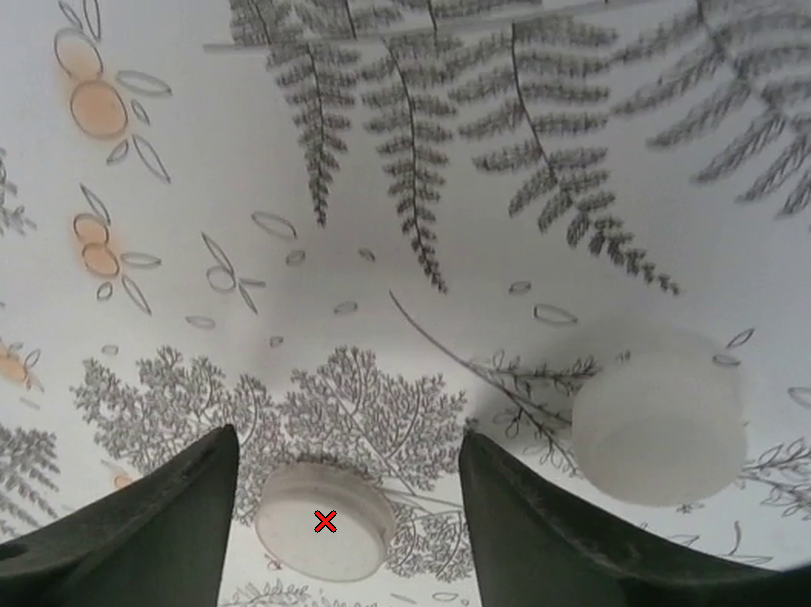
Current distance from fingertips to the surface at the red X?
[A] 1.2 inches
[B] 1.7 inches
A
